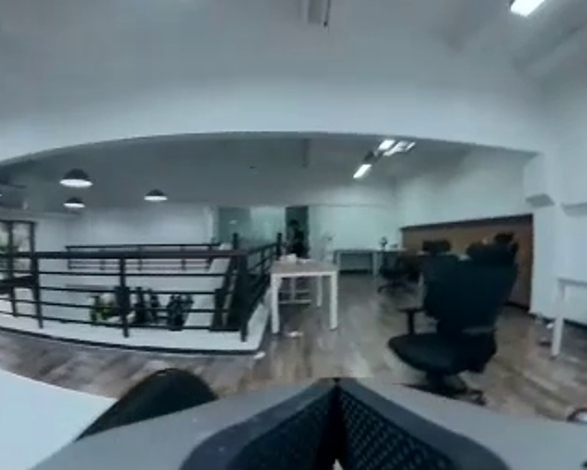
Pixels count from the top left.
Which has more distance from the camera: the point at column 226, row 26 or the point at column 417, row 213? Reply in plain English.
I'd go with the point at column 417, row 213.
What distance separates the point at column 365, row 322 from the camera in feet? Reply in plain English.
Somewhere near 11.9 feet.
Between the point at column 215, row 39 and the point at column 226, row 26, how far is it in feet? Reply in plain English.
Roughly 0.6 feet.
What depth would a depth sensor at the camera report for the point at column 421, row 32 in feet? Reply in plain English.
Estimated at 8.9 feet.
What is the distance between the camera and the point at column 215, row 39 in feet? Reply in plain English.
9.2 feet.
